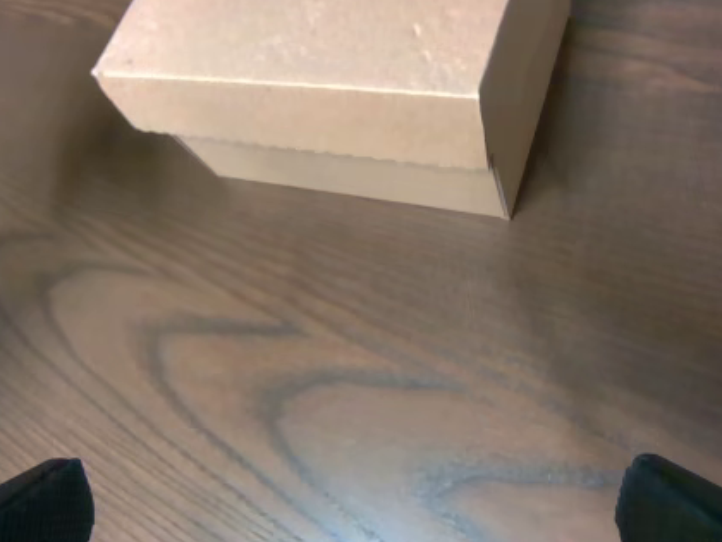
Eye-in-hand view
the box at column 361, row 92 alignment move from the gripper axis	0.3 cm to the right and 5.3 cm up
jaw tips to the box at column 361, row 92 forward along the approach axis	15.1 cm
